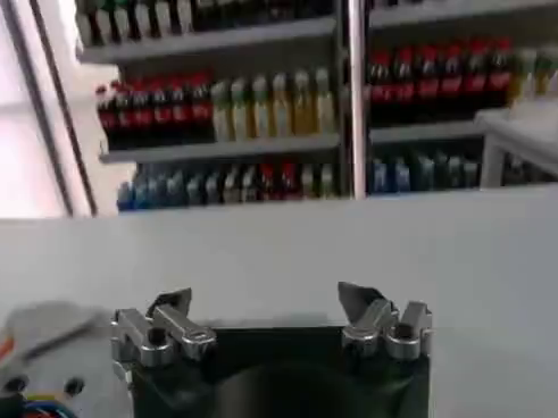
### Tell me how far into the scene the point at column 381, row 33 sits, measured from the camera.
About 55.9 in from the camera.

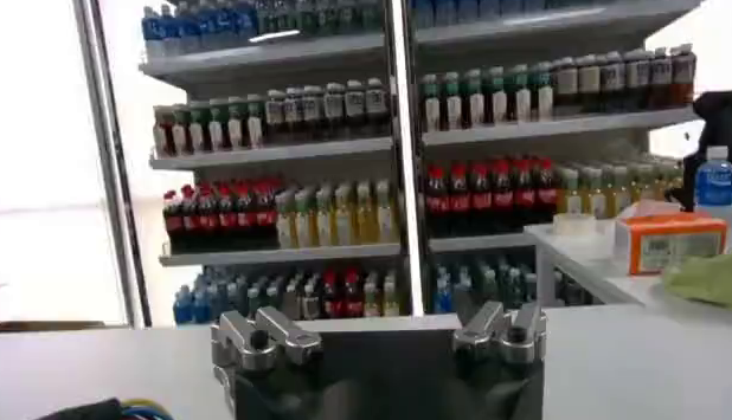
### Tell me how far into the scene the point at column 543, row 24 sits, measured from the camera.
About 49.5 in from the camera.

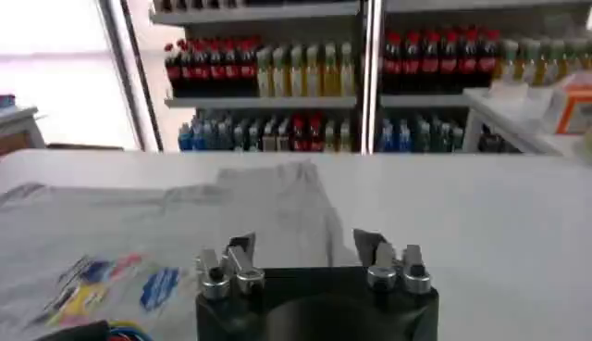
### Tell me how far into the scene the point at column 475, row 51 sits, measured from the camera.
About 46.5 in from the camera.

